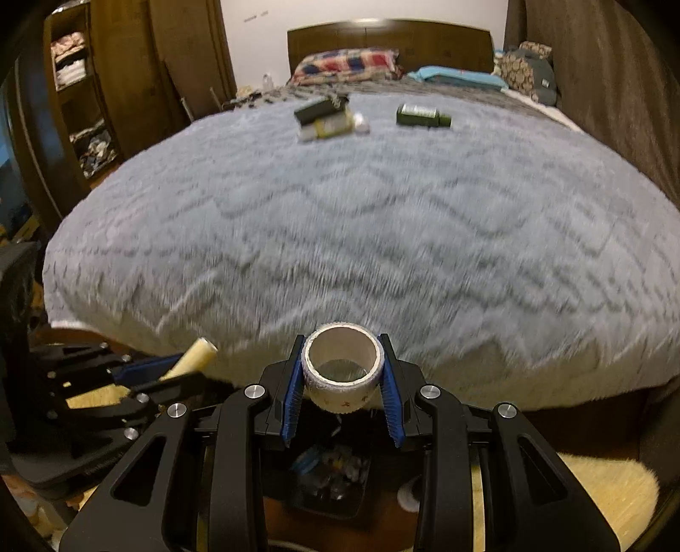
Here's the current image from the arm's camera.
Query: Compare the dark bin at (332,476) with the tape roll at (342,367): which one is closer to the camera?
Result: the tape roll
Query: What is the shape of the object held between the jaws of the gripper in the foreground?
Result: The object is ring-shaped, with a round opening through its centre.
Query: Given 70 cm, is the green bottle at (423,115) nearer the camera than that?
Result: yes
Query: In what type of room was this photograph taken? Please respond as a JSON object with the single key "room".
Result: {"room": "bedroom"}
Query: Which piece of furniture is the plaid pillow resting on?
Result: The plaid pillow is resting on the bed.
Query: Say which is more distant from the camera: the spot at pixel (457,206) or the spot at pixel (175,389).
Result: the spot at pixel (457,206)
